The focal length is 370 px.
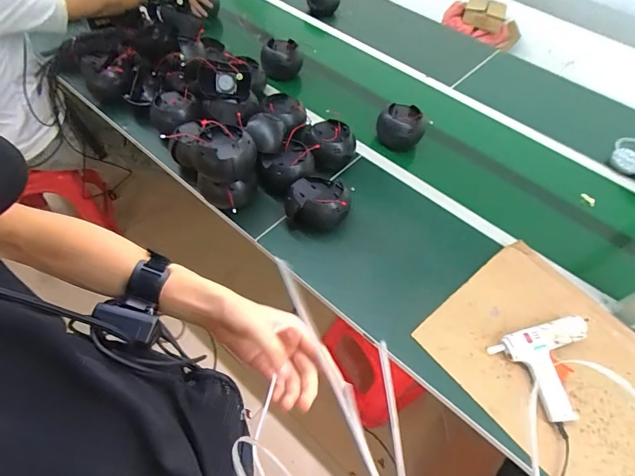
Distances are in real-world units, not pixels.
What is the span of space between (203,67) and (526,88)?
1.132 metres

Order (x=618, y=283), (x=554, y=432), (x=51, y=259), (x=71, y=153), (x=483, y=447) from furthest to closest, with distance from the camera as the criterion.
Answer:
(x=71, y=153) → (x=483, y=447) → (x=618, y=283) → (x=554, y=432) → (x=51, y=259)

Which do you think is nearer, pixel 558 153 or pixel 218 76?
pixel 218 76

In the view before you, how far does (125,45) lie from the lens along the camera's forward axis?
106.8 centimetres

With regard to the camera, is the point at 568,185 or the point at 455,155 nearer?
the point at 455,155

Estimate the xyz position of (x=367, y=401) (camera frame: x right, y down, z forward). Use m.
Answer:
(0.162, 0.533, 1.206)

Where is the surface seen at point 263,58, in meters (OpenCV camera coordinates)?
(-0.171, -0.571, 1.178)

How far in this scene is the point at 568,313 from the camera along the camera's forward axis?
2.430 ft

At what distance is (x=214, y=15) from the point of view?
1395 millimetres

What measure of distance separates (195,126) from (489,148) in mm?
906

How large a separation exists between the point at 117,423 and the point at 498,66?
148.7 centimetres

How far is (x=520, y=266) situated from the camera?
805 millimetres

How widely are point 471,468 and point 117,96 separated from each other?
4.852 feet

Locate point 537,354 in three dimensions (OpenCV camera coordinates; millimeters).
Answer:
(409, 216, 687)

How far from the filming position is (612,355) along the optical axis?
71.3 centimetres

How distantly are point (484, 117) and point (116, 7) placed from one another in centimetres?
124.0

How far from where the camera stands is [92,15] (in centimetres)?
120.2

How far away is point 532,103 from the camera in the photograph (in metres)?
1.380

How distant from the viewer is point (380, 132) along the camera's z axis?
40.96 inches

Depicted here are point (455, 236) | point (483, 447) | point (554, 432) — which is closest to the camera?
point (554, 432)

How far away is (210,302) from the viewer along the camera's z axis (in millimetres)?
410
